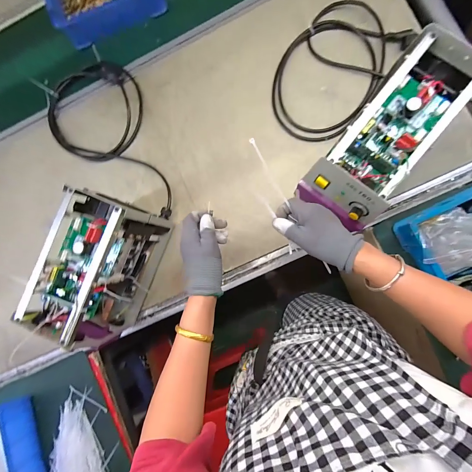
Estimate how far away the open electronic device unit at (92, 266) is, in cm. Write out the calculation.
Endpoints: (122, 201), (64, 347)
Physical size ≈ 34.8 cm
Apparent size = √((122 − 64)² + (347 − 201)²) = 157 px
Focal length ≈ 260 px
Depth = focal length × physical size ÷ apparent size = 260 × 34.8 ÷ 157 = 57.6 cm
